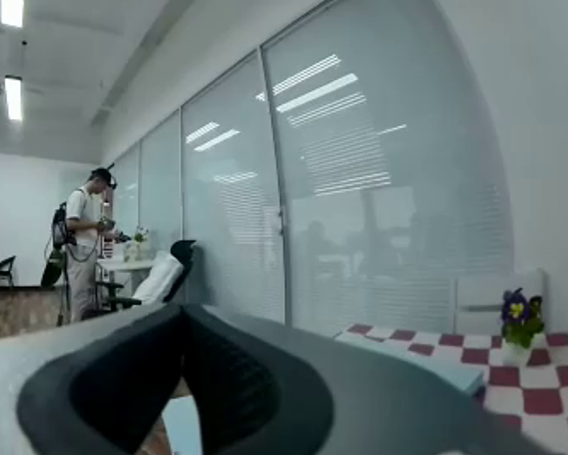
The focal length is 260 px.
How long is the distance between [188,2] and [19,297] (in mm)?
4833

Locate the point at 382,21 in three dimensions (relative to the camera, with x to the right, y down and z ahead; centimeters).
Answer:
(58.2, -97.5, 110.2)

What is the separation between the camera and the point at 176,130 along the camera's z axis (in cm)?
228.3

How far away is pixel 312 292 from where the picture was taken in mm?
1460

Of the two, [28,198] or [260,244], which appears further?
[28,198]

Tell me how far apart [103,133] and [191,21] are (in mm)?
3294

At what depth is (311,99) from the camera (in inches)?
55.10

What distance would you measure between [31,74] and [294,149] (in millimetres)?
3903

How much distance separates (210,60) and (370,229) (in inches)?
73.30

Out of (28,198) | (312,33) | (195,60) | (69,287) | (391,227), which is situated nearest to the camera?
(391,227)

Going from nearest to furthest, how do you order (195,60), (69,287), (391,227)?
(391,227) → (69,287) → (195,60)

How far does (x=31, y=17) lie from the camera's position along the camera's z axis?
1245 mm

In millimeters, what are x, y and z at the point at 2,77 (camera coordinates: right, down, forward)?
(-3835, -2073, 1751)

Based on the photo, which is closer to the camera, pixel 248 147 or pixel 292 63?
pixel 292 63

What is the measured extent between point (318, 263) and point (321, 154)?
0.570 metres

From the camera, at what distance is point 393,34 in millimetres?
1087

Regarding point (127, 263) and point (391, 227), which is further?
point (127, 263)

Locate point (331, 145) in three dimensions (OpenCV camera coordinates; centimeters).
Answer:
(26.1, -41.2, 135.1)

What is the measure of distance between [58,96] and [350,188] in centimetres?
453.8

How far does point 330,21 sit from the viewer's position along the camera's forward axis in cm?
126.6

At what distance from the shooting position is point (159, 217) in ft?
8.252

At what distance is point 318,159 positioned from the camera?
1.404 m

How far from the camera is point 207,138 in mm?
1988
